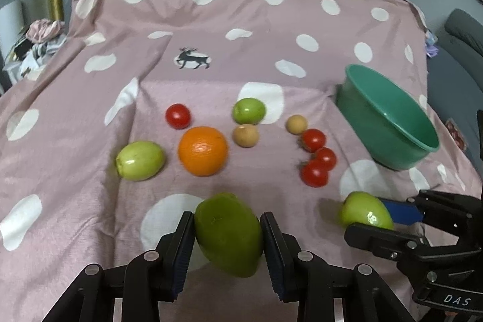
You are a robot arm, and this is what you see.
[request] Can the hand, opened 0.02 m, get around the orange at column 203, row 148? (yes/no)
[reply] no
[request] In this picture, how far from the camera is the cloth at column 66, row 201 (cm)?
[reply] Maybe 12.8 cm.
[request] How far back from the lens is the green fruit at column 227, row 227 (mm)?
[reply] Maybe 98 mm.
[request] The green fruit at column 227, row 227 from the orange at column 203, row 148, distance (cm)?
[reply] ~9.0 cm
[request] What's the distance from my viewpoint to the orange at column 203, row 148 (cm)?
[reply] That's 17.4 cm.
